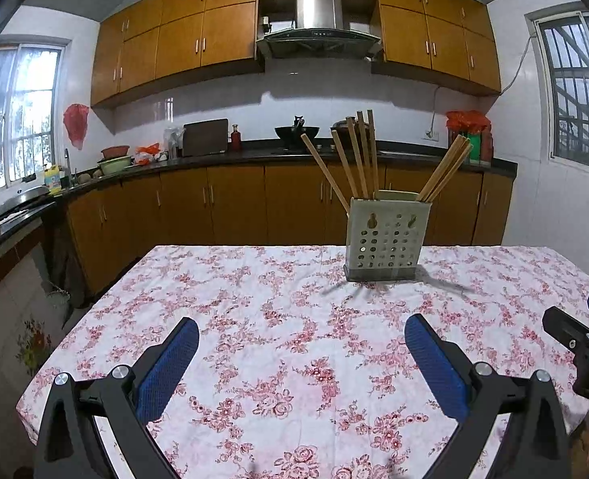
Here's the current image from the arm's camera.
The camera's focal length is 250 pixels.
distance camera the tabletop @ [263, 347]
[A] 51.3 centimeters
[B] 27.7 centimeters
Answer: B
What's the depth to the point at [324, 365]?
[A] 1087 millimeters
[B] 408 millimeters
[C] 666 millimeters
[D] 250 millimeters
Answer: D
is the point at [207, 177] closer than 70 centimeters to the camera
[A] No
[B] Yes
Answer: A
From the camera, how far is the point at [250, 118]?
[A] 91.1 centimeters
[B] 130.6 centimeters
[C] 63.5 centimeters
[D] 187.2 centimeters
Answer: D
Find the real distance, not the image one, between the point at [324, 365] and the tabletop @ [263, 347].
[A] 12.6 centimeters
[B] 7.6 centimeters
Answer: B
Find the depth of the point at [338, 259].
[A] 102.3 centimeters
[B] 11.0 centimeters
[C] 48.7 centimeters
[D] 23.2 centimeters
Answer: C
